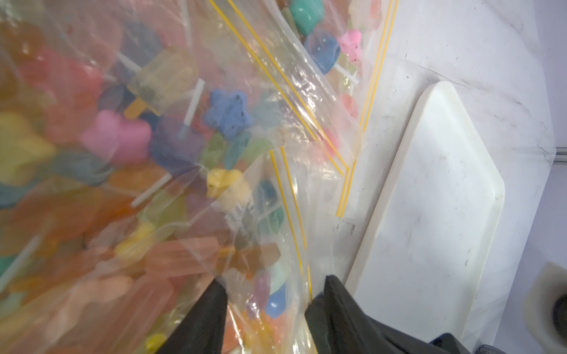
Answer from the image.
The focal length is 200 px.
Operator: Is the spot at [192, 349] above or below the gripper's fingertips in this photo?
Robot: Below.
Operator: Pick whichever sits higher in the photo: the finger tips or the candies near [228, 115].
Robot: The candies near [228, 115].
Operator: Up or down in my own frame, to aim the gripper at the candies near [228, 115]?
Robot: Up.
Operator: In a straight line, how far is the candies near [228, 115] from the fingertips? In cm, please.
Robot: Approximately 8.1 centimeters.
